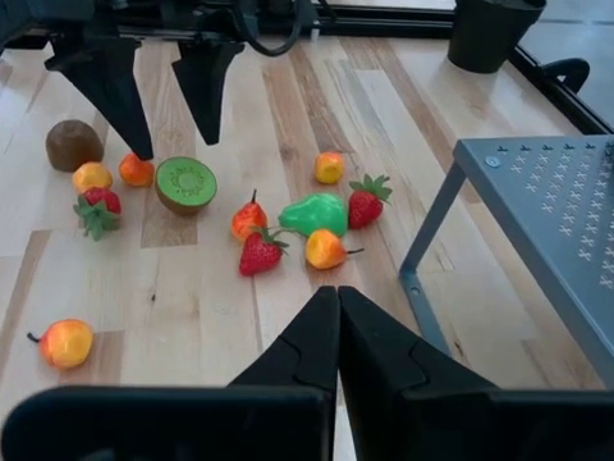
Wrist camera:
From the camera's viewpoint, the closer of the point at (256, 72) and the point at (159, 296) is the point at (159, 296).
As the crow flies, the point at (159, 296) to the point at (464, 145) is 0.238m.
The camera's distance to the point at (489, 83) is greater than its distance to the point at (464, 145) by 0.357m.
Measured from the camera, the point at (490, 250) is 0.385m away.
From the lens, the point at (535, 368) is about 0.310m away.
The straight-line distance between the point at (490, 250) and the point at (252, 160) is 0.247m.
